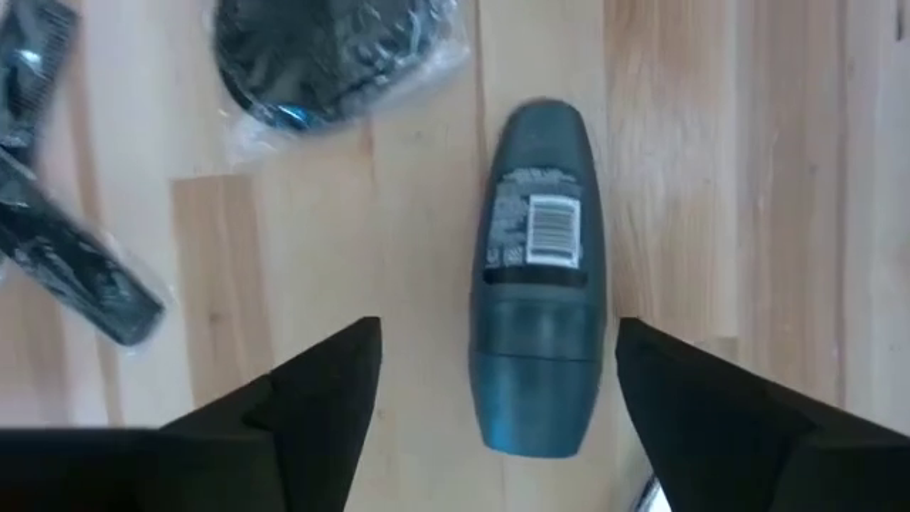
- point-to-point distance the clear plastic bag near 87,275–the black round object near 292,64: 5.1 in.
